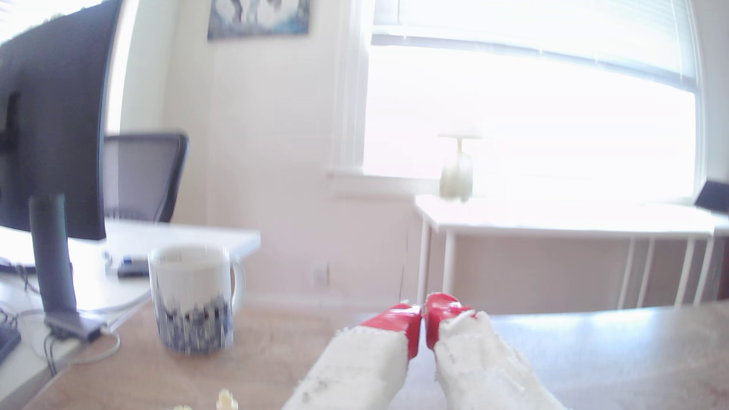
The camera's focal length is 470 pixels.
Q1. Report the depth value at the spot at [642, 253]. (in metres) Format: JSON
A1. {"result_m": 2.391}

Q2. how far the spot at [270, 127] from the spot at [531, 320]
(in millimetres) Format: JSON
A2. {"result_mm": 2019}

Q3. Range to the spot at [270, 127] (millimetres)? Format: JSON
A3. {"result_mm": 2363}

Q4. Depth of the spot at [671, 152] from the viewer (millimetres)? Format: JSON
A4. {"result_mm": 2359}

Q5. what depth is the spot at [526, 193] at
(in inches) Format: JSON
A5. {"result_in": 94.7}

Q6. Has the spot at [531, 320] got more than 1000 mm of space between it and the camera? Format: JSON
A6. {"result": false}

